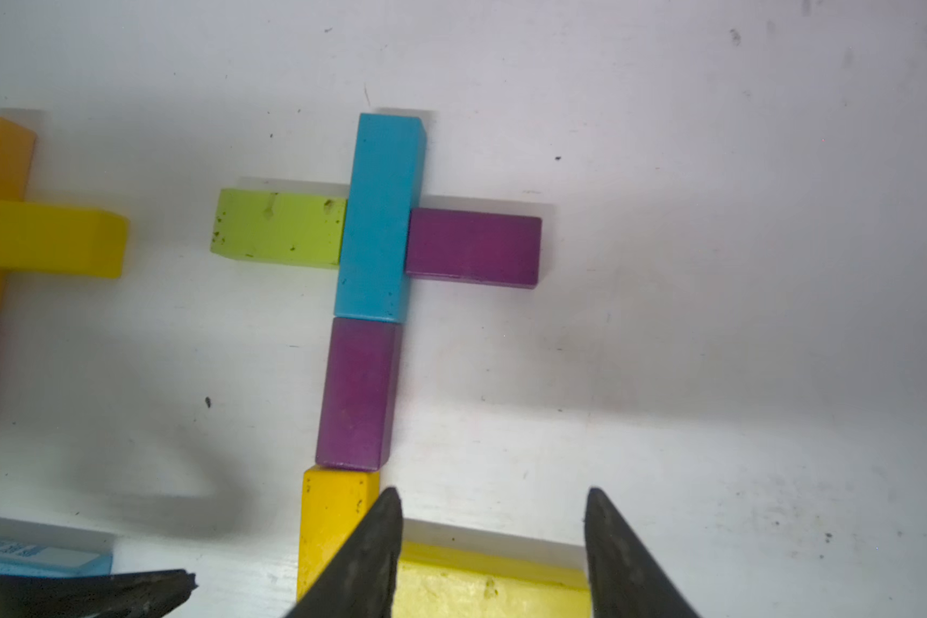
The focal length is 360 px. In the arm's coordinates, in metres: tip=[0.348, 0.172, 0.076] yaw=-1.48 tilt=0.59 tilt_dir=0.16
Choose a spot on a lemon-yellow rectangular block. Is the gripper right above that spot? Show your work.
Lemon-yellow rectangular block: at (76, 236)
Going straight down, the gripper lands at: (494, 442)
Offset right in the image ≈ -0.193 m
Offset up in the image ≈ 0.086 m
Image right, in the arm's axes = (cos(yaw), sin(yaw)) = (cos(-1.48), sin(-1.48)) = (0.091, -0.996)
Image up, in the arm's axes = (-sin(yaw), cos(yaw)) = (0.996, 0.091)
Move = offset right × image right + offset up × image up = -0.193 × (0.091, -0.996) + 0.086 × (0.996, 0.091) = (0.068, 0.200) m
Target = tip + move = (0.348, 0.172) + (0.068, 0.200) = (0.416, 0.372) m
Length of the move = √(0.068² + 0.200²) = 0.211 m
Lined up (within 0.02 m)? 0.211 ≥ 0.02, so no
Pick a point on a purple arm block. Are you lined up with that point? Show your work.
Purple arm block: at (463, 245)
Going straight down, the gripper lands at: (494, 442)
Offset right in the image ≈ -0.014 m
Offset up in the image ≈ 0.082 m
Image right, in the arm's axes = (cos(yaw), sin(yaw)) = (cos(-1.48), sin(-1.48)) = (0.091, -0.996)
Image up, in the arm's axes = (-sin(yaw), cos(yaw)) = (0.996, 0.091)
Move = offset right × image right + offset up × image up = -0.014 × (0.091, -0.996) + 0.082 × (0.996, 0.091) = (0.080, 0.021) m
Target = tip + move = (0.348, 0.172) + (0.080, 0.021) = (0.428, 0.193) m
Length of the move = √(0.080² + 0.021²) = 0.083 m
Lined up (within 0.02 m)? 0.083 ≥ 0.02, so no
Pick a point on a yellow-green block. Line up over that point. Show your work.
Yellow-green block: at (270, 227)
Going straight down, the gripper lands at: (494, 442)
Offset right in the image ≈ -0.101 m
Offset up in the image ≈ 0.090 m
Image right, in the arm's axes = (cos(yaw), sin(yaw)) = (cos(-1.48), sin(-1.48)) = (0.091, -0.996)
Image up, in the arm's axes = (-sin(yaw), cos(yaw)) = (0.996, 0.091)
Move = offset right × image right + offset up × image up = -0.101 × (0.091, -0.996) + 0.090 × (0.996, 0.091) = (0.080, 0.109) m
Target = tip + move = (0.348, 0.172) + (0.080, 0.109) = (0.428, 0.281) m
Length of the move = √(0.080² + 0.109²) = 0.135 m
Lined up before moving (within 0.02 m)? 0.135 ≥ 0.02, so no
